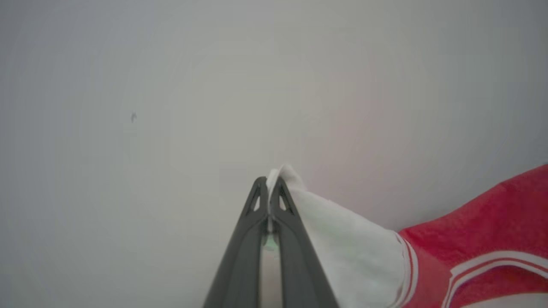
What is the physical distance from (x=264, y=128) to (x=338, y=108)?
115 mm

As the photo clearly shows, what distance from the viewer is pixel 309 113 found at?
0.31m

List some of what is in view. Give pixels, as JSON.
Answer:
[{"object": "garment", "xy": [479, 239]}, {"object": "plain pale wall", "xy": [213, 85]}]

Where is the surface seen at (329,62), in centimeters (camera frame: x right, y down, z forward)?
(8.5, -12.8, 31.3)

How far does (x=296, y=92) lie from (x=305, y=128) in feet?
0.18

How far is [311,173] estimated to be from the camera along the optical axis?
32.0 cm

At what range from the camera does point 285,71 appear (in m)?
0.31

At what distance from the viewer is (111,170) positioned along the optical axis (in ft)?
0.97

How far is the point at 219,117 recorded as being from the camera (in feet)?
1.00

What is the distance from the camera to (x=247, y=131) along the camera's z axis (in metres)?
0.31

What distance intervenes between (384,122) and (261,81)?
197mm

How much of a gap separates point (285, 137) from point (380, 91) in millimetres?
159

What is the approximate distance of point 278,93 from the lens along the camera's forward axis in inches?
12.26

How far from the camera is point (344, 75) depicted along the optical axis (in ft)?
1.02

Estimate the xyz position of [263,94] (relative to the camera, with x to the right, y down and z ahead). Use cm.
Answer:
(-1.5, -7.9, 31.0)
